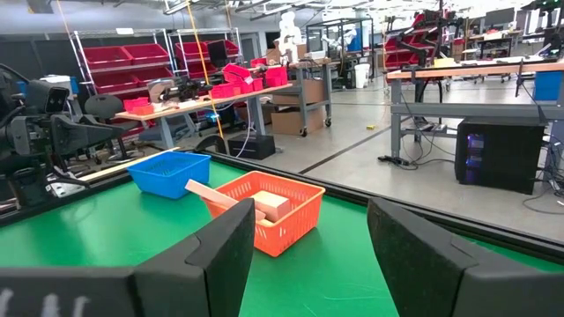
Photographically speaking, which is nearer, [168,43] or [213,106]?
[213,106]

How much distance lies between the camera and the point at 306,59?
325.6cm

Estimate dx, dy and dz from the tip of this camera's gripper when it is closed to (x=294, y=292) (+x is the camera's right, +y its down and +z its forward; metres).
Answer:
(0.000, 0.120, 0.188)

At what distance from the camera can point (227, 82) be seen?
262.9cm

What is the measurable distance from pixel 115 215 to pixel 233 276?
0.530 meters

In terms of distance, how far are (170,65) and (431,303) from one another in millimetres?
4121

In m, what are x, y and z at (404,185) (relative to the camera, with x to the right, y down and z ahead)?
(0.910, 0.190, 2.156)

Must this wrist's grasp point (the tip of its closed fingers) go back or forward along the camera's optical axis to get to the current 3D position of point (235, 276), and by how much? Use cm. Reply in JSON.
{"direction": "back", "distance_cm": 3.0}

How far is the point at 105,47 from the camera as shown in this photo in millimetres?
3212

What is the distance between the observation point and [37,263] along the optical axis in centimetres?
39.8

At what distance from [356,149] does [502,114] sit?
130.0 centimetres

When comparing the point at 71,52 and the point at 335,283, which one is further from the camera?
the point at 71,52

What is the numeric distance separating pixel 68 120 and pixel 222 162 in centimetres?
33.5

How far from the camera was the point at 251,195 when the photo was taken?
45.6cm

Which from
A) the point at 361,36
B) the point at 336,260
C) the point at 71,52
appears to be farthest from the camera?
the point at 361,36

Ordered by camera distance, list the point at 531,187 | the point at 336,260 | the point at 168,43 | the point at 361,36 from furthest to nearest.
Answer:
the point at 361,36 > the point at 168,43 > the point at 531,187 > the point at 336,260

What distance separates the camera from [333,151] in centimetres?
298.1

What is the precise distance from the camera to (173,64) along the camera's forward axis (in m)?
3.711

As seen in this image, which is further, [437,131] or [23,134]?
[437,131]

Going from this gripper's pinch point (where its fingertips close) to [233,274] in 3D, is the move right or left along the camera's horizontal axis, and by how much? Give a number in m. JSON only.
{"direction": "left", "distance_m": 0.024}

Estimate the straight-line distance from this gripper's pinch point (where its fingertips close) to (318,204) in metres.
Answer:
0.287

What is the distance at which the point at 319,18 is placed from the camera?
4461 millimetres

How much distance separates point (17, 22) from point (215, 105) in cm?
239.3

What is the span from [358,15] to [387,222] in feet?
16.442

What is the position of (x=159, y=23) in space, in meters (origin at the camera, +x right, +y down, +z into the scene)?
(-1.720, -1.897, 3.895)

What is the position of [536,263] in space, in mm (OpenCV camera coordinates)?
(262, 108, 293)

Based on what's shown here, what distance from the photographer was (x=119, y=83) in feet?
11.021
